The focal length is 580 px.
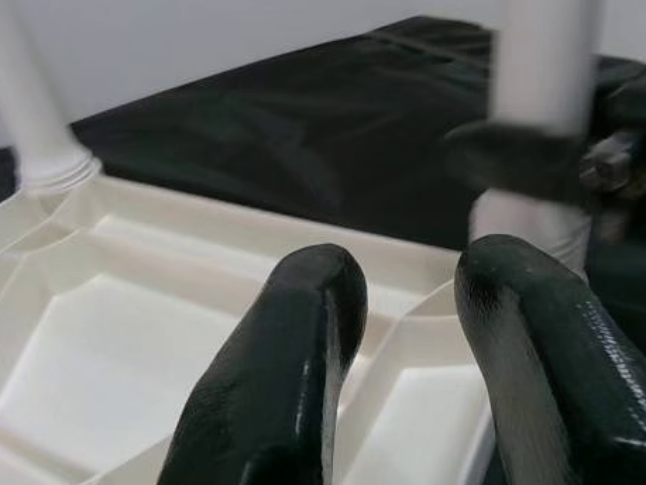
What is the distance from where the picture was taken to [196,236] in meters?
0.383

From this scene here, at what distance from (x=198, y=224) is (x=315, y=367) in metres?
0.333

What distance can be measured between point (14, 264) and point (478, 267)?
0.356m

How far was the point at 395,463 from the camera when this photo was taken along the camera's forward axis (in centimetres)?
22.4

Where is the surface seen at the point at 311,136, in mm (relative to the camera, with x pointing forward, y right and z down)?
(567, -11, -106)

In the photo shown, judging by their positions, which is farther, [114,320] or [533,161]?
[114,320]

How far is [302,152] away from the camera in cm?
52.8

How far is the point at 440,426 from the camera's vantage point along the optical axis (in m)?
0.233

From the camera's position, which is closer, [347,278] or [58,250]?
[347,278]

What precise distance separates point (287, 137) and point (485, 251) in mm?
496

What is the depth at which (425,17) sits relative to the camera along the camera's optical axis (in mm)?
765

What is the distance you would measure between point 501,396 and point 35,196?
1.361 feet

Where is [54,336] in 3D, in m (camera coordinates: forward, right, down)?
(0.329, -0.149, 0.052)

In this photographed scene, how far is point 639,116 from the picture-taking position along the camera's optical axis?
0.158 meters

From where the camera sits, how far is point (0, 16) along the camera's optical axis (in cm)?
36.6

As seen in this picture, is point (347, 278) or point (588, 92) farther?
point (588, 92)

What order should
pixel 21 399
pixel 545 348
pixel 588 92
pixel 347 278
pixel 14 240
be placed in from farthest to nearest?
pixel 14 240, pixel 21 399, pixel 588 92, pixel 347 278, pixel 545 348

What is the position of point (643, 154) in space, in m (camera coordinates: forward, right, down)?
(0.160, 0.093, -0.026)

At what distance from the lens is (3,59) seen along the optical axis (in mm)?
381

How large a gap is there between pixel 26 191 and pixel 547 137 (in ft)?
1.224

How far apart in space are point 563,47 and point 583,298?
12.0 cm

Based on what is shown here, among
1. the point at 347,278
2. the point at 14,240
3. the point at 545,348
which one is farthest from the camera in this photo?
the point at 14,240

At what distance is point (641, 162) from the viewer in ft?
0.526
